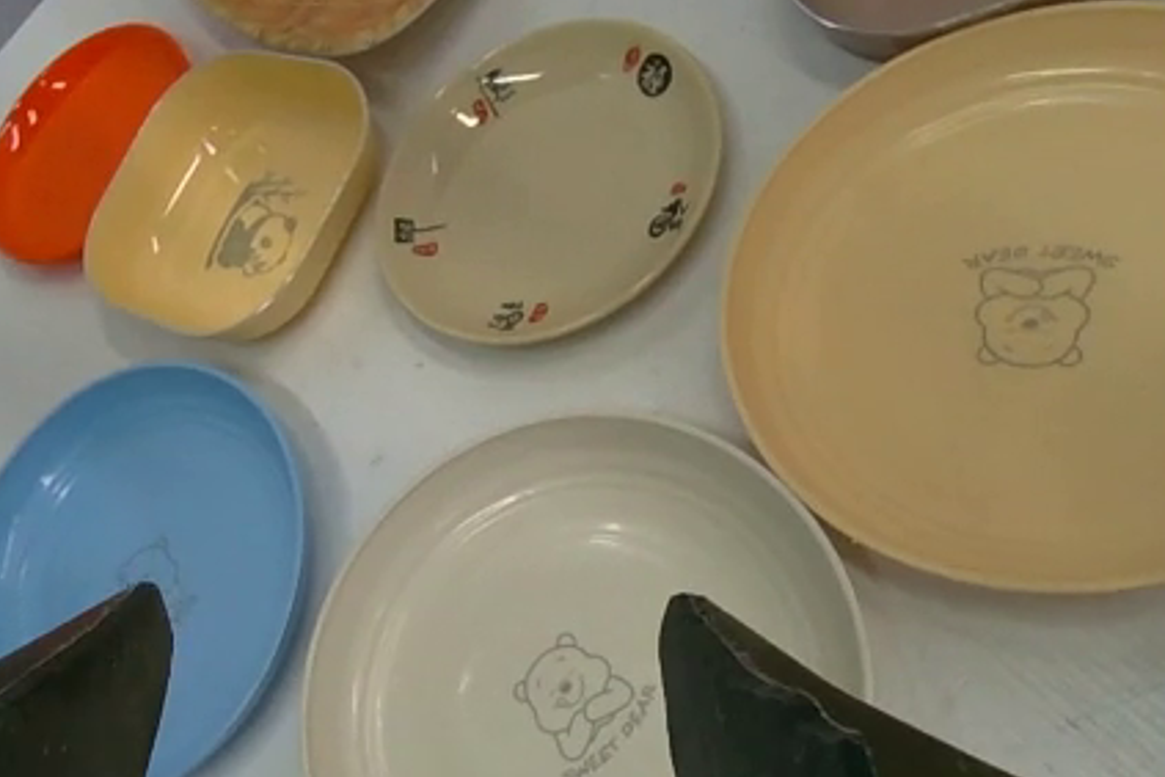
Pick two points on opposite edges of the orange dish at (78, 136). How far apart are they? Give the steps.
Physical size ≈ 15.0 cm
Opposite edges: (3, 255), (136, 23)
Size in the image = √((136 − 3)² + (255 − 23)²) = 267 px
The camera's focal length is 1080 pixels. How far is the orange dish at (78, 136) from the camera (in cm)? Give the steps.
Depth = focal length × physical size ÷ size in the image = 1080 × 15.0 ÷ 267 = 60.7 cm
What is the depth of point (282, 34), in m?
0.514
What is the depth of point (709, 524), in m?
0.373
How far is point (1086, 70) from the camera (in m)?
0.355
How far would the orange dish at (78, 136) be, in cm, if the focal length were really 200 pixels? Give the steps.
Depth = focal length × physical size ÷ size in the image = 200 × 15.0 ÷ 267 = 11.2 cm
